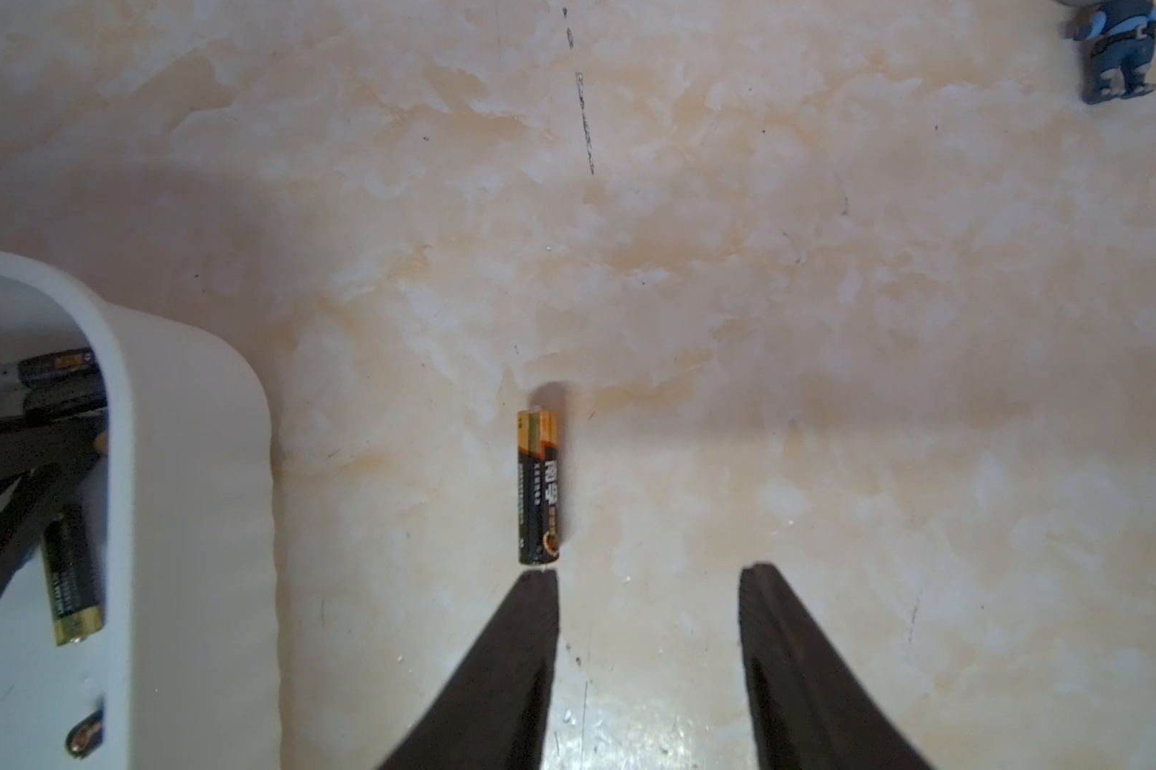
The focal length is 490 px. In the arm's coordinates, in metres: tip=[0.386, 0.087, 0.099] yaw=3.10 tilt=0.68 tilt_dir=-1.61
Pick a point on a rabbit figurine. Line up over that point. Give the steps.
Rabbit figurine: at (1118, 2)
Where the gripper would land: (645, 531)
Gap right in the image ≈ 0.185 m
Gap up in the image ≈ 0.190 m
Image right, in the arm's axes = (cos(yaw), sin(yaw)) = (cos(3.10), sin(3.10)) = (-0.999, 0.042)
Image up, in the arm's axes = (-sin(yaw), cos(yaw)) = (-0.042, -0.999)
Move = gap right × image right + gap up × image up = 0.185 × (-0.999, 0.042) + 0.190 × (-0.042, -0.999) = (-0.193, -0.182) m
New position = tip + move = (0.386, 0.087) + (-0.193, -0.182) = (0.193, -0.095) m
Distance to move = √((-0.193)² + (-0.182)²) = 0.265 m
Lined up already (within 0.02 m)? 0.265 ≥ 0.02, so no
